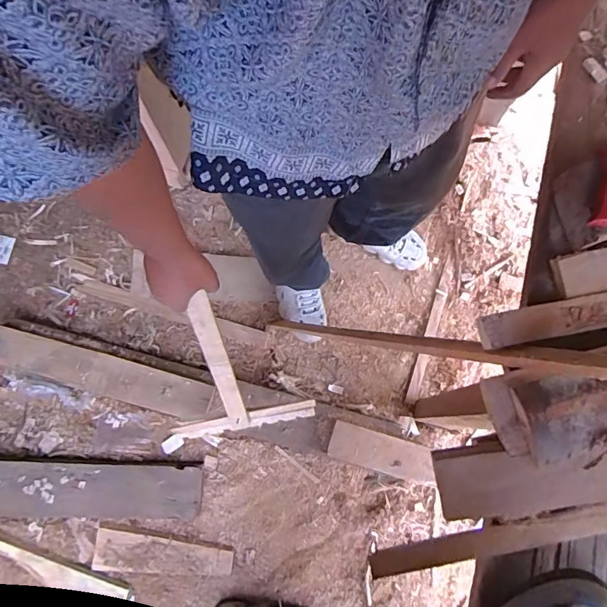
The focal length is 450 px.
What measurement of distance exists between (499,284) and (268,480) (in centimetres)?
80.1

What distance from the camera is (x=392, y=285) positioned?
1275 mm

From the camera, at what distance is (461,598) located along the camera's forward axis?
4.286 feet

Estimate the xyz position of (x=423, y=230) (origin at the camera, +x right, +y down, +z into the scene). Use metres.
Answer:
(0.338, -0.204, 1.277)

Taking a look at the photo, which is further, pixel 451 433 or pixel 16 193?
pixel 451 433

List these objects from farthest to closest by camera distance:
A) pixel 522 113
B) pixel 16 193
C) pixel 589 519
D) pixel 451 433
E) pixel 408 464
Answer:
pixel 522 113 > pixel 451 433 > pixel 408 464 > pixel 589 519 > pixel 16 193

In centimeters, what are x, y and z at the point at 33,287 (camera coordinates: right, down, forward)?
(-73.1, -4.2, 123.2)

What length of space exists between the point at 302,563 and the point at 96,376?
2.275 ft

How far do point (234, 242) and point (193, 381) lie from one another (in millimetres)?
400

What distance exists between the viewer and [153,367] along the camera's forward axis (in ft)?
3.723

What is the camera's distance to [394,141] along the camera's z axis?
0.492 m

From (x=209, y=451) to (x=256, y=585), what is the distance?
344 millimetres

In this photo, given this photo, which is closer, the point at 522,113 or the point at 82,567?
the point at 82,567

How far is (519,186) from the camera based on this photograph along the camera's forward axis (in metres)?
1.282

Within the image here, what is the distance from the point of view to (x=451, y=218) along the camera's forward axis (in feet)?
4.141

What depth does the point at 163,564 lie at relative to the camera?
1116 millimetres

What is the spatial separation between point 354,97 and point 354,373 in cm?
93.4

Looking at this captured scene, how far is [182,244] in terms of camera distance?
20.70 inches

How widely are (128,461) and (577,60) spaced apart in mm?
1190

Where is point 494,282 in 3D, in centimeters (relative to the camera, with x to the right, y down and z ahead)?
(51.7, -5.8, 122.9)

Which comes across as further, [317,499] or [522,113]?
[522,113]

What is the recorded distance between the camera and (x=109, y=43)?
0.253 meters

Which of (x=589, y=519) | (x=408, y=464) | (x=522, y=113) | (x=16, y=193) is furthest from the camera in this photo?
(x=522, y=113)
